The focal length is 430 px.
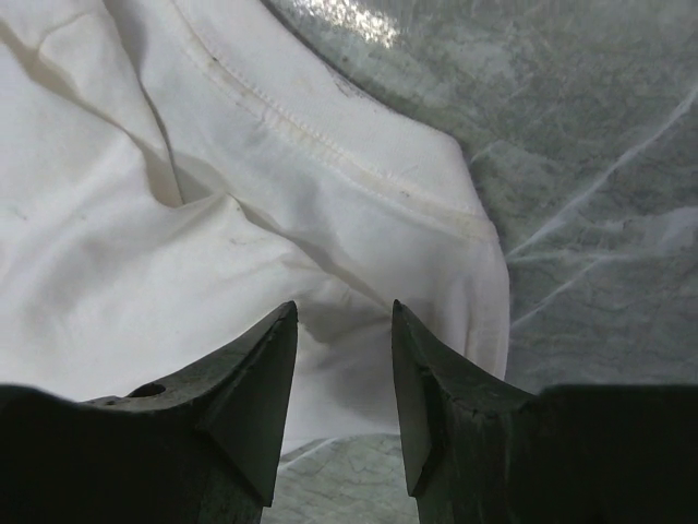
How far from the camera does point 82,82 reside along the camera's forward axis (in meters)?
0.15

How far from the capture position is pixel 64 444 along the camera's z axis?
0.128 feet

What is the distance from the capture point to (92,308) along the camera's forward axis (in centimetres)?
17.4

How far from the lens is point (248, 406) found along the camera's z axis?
8.6 cm

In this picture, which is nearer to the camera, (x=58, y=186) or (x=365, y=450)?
(x=58, y=186)

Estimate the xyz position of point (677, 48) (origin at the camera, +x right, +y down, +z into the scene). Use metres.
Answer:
(0.085, -0.056, 0.112)

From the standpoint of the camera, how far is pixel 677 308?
5.37 inches

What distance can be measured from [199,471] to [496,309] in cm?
10.7

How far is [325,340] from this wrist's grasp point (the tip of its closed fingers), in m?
0.02

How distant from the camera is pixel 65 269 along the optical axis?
16.3cm

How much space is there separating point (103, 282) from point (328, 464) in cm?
12.5

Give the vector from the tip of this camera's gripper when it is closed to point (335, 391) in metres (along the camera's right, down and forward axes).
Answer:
(-0.003, 0.031, 0.012)

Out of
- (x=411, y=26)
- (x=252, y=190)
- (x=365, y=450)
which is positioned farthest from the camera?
(x=365, y=450)

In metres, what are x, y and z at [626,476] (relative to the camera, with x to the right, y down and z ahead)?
(0.019, 0.015, 0.030)

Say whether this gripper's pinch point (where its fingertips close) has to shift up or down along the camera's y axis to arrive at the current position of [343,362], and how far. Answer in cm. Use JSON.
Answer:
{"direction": "down", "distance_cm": 2.0}

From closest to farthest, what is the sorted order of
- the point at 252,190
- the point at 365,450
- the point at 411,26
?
the point at 411,26 → the point at 252,190 → the point at 365,450

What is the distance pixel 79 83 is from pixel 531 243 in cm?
16.8

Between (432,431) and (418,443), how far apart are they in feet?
0.07

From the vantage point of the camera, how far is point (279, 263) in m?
0.15

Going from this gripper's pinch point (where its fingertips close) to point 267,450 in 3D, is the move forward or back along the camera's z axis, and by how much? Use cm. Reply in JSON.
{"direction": "back", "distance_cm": 4.5}

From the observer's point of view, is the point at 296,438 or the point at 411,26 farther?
the point at 296,438

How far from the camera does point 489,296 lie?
14.2 cm

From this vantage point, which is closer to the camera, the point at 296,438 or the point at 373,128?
the point at 373,128

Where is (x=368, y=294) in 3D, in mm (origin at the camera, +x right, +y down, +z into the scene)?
(4, 12, 153)

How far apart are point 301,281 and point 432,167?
0.06 metres

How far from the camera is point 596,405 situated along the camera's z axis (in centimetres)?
3.3

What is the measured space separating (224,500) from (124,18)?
15.0 cm
